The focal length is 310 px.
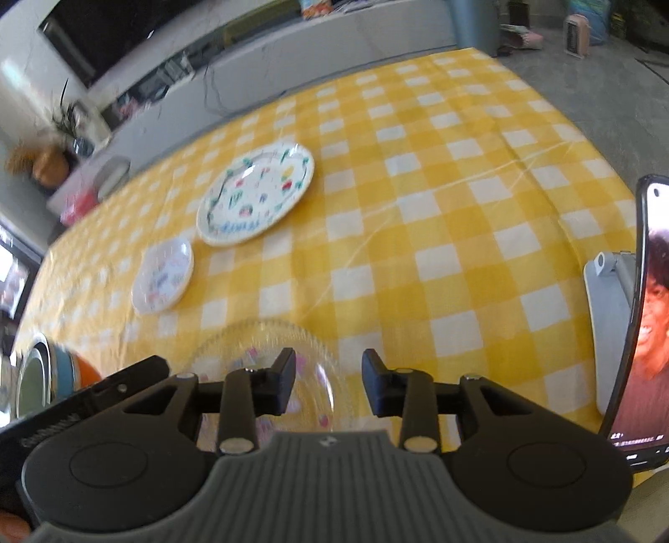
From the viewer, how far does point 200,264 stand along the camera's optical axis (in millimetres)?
317

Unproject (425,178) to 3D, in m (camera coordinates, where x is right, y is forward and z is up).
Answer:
(0.087, 0.270, 0.094)

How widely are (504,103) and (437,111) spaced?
0.089 metres

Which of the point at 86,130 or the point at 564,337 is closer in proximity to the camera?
the point at 564,337

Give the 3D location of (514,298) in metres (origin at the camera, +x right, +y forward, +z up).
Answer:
(0.127, 0.190, -0.012)

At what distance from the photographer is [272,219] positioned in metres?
0.293

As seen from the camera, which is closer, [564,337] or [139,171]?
[564,337]

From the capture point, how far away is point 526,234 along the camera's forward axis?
0.208 meters

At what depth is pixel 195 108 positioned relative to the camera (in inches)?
57.90

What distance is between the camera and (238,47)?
4.449 feet

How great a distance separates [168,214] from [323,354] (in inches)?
12.93

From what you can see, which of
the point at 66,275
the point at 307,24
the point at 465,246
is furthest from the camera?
the point at 307,24

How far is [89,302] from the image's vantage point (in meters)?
0.386

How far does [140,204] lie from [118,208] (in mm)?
100

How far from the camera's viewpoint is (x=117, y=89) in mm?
1428

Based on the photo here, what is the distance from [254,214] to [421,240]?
0.567ft

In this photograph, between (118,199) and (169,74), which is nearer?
(118,199)

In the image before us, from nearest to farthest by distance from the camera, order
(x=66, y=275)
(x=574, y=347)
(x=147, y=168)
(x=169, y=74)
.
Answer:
(x=574, y=347), (x=66, y=275), (x=169, y=74), (x=147, y=168)

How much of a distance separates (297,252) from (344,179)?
9.3 centimetres

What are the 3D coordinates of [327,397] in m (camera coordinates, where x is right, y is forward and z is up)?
(-0.002, 0.201, -0.079)

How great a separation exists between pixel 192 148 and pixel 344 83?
11.48 inches

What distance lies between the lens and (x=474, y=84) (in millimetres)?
325

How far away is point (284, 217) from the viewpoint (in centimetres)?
30.5
